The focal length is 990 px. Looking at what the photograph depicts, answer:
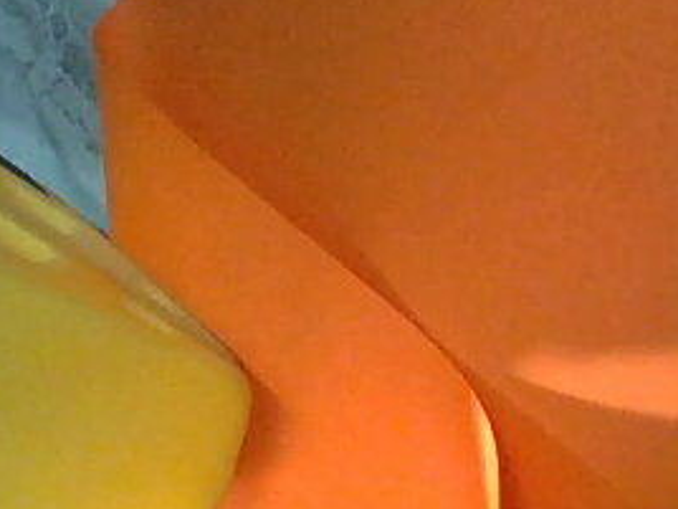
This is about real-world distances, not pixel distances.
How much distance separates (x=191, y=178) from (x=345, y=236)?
0.022m

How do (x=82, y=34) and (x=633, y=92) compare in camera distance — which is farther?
(x=82, y=34)

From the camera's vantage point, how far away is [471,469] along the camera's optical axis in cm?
9.4

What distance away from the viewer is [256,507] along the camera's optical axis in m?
0.107

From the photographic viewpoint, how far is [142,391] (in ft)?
0.283

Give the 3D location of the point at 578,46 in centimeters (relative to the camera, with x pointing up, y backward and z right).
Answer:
(1.9, -8.8, 2.2)

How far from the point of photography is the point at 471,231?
9.5 cm

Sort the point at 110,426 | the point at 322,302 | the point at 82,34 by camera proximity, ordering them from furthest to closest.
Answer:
1. the point at 82,34
2. the point at 322,302
3. the point at 110,426

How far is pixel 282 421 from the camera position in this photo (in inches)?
4.16

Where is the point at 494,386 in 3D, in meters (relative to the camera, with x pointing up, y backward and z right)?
(-0.013, -0.094, 0.015)

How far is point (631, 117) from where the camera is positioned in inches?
3.34

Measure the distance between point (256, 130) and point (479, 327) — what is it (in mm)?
35

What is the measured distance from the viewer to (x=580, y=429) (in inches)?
3.47

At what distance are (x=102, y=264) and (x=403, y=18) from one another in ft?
0.125

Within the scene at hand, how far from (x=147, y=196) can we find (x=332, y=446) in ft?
0.125

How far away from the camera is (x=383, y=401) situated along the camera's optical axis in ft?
0.329

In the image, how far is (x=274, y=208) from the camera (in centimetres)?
11.0

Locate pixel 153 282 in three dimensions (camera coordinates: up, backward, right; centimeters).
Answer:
(-0.3, -11.0, -2.0)

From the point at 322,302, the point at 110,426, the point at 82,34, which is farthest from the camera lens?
the point at 82,34

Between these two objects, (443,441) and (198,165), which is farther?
(198,165)

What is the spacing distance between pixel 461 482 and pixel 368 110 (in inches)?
1.52

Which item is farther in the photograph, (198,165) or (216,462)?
(198,165)
